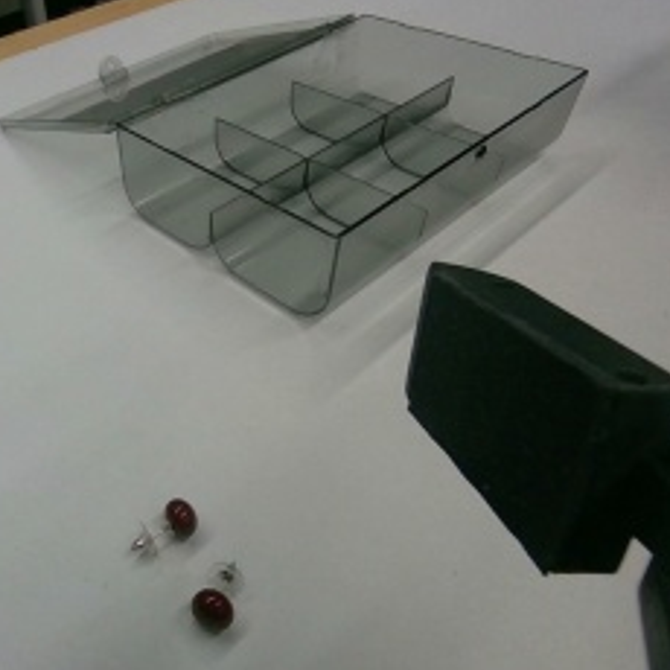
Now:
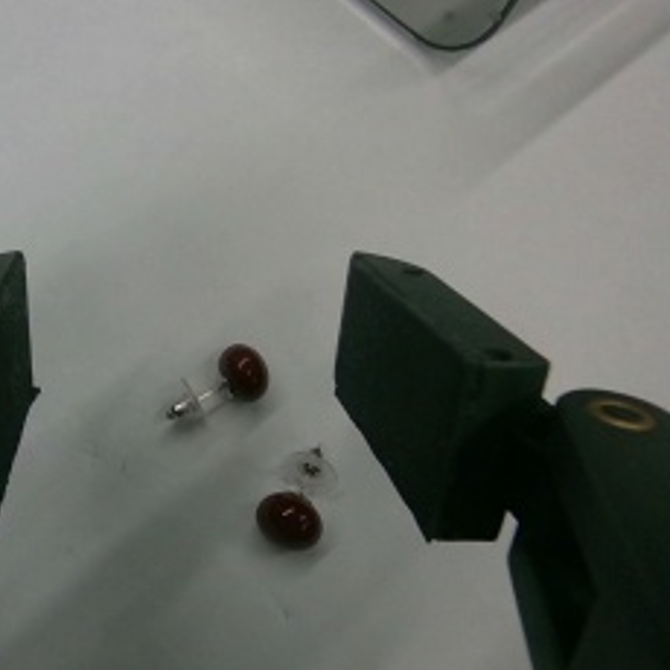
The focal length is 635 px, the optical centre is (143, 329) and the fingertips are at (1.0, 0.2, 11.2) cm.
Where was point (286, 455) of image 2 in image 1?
[211, 567]
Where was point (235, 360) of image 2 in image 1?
[174, 508]
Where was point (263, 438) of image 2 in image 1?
[198, 561]
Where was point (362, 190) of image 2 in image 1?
[260, 402]
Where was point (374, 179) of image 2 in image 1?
[268, 395]
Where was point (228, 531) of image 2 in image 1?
[173, 625]
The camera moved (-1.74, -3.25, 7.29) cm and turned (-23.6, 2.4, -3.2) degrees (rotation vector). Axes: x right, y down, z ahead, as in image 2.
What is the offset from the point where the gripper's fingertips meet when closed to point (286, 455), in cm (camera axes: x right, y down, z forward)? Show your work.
Match in image 1: (211, 567)
Lens distortion: small
Without the rotation = (211, 567) rotated by (23.6, -2.4, 3.2) degrees = (175, 297)
Parallax in y = 297 - 455 = -158 px
Pixels from centre = 297 - 329 = -32 px
Depth = (focal length * move down - pixels from centre * move ahead) / parallax = (635 * (-3.25) - (-32) * 7.29) / (-158) = (-2063.75 - (-233.28)) / (-158) = -1830.47 / (-158) = 11.6 cm
Right of the camera = (x - centre x) * depth / focal length = (286 - 143) * 11.6 / 635 = 2.6 cm
Down from the camera = (y - centre y) * depth / focal length = (455 - 329) * 11.6 / 635 = 2.3 cm
From the fingertips = (right, down, depth) - fingertips = (2.6, 2.3, 11.6) - (1.0, 0.2, 11.2) = (1.6, 2.1, 0.4) cm
Between the fingers? no
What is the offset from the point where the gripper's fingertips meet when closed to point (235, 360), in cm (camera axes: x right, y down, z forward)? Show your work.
Match in image 1: (174, 508)
Lens distortion: small
Without the rotation = (174, 508) rotated by (23.6, -2.4, 3.2) degrees = (144, 242)
Parallax in y = 242 - 360 = -118 px
Pixels from centre = 242 - 329 = -87 px
Depth = (focal length * move down - pixels from centre * move ahead) / parallax = (635 * (-3.25) - (-87) * 7.29) / (-118) = (-2063.75 - (-634.23)) / (-118) = -1429.52 / (-118) = 12.1 cm
Right of the camera = (x - centre x) * depth / focal length = (235 - 143) * 12.1 / 635 = 1.8 cm
Down from the camera = (y - centre y) * depth / focal length = (360 - 329) * 12.1 / 635 = 0.6 cm
From the fingertips = (right, down, depth) - fingertips = (1.8, 0.6, 12.1) - (1.0, 0.2, 11.2) = (0.8, 0.4, 0.9) cm
Between the fingers? maybe
